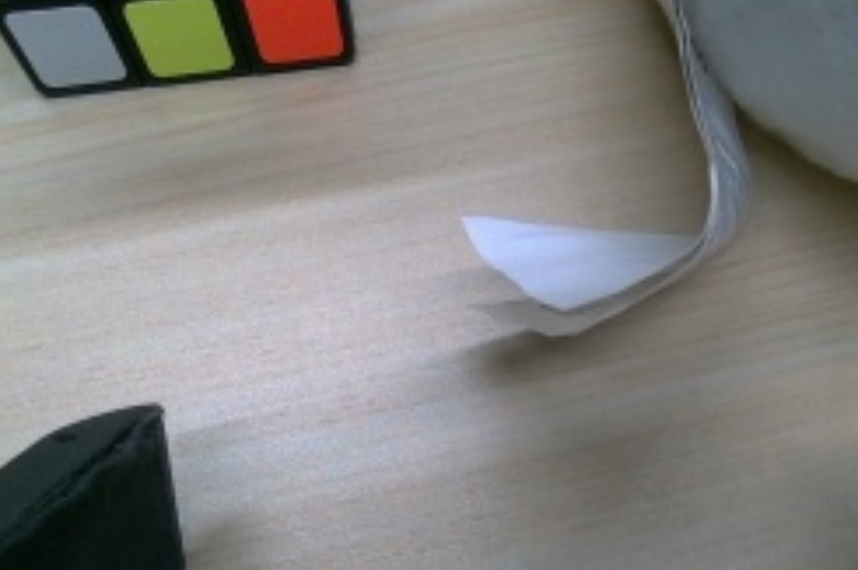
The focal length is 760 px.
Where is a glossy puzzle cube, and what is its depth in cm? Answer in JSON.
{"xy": [99, 33], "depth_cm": 12.2}
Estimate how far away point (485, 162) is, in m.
0.13
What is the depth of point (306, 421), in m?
0.11
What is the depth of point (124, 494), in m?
0.07
